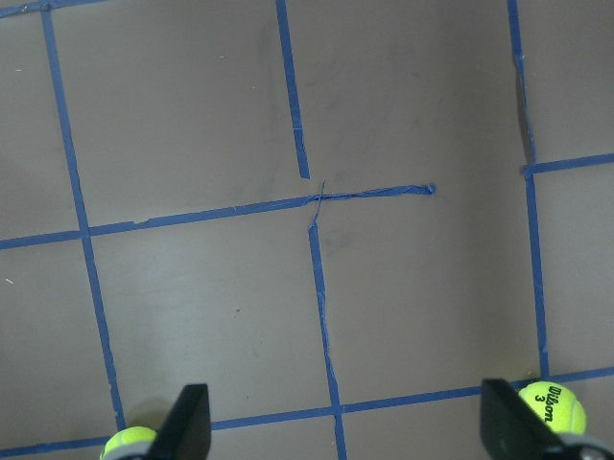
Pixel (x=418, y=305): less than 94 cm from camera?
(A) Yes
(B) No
A
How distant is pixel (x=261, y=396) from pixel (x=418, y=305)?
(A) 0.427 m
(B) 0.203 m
B
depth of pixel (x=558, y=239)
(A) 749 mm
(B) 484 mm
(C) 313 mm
B
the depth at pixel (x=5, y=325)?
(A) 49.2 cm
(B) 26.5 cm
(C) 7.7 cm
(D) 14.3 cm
A
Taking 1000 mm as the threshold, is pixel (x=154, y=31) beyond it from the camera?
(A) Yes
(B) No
B
